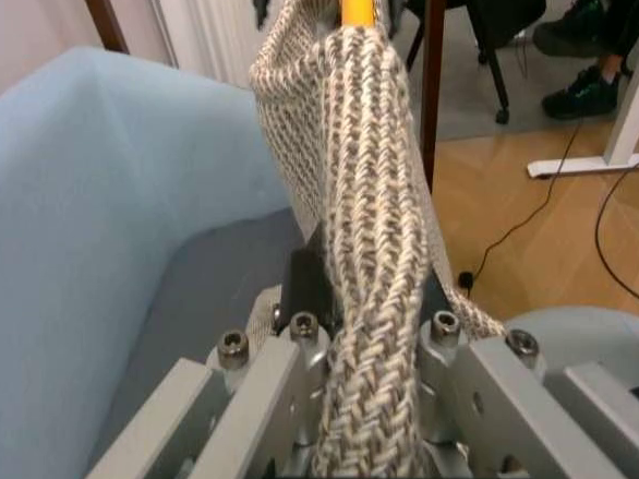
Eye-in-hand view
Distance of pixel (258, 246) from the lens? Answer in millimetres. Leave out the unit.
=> 807
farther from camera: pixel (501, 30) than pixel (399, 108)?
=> Yep.
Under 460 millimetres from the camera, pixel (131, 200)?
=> Nope.
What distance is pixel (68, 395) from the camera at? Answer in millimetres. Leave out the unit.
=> 580
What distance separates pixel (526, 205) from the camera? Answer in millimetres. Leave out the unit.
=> 1412
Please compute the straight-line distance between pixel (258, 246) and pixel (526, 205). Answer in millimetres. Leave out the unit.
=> 1141
